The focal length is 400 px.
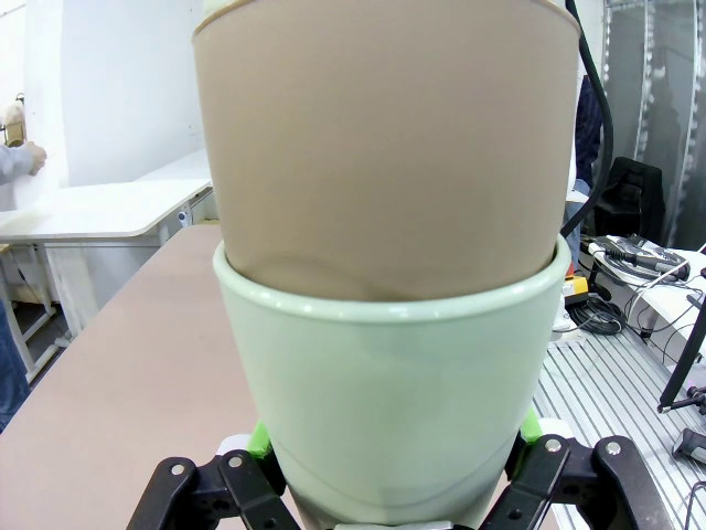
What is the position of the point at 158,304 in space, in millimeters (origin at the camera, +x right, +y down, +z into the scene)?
(-336, 31, 599)

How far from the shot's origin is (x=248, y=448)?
0.10 meters

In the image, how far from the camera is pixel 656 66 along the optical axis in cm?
219.8

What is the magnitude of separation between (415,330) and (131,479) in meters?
0.38

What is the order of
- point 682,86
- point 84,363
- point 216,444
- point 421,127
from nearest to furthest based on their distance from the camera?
point 421,127 < point 216,444 < point 84,363 < point 682,86

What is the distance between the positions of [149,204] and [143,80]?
1.59m

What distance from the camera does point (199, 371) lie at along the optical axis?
18.27 inches

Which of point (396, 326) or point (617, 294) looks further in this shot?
point (617, 294)

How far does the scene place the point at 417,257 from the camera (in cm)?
6.2

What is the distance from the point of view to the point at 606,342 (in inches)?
30.68

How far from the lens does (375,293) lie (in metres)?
0.07

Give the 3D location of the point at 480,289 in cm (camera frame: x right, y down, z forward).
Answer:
(2.0, 0.1, 6.6)

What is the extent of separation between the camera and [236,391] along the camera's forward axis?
0.44 meters

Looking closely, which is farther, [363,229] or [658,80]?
[658,80]

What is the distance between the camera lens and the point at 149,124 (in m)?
2.26

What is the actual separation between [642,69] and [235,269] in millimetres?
3740

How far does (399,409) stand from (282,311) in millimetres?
28

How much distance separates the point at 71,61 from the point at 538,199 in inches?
83.98

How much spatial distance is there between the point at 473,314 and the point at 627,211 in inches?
109.80

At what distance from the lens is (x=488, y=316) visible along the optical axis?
2.53 inches

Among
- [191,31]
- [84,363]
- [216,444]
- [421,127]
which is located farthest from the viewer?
[191,31]

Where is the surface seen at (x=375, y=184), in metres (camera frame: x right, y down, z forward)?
(0.002, -0.015, 0.058)

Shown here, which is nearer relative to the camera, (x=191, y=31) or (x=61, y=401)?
(x=61, y=401)
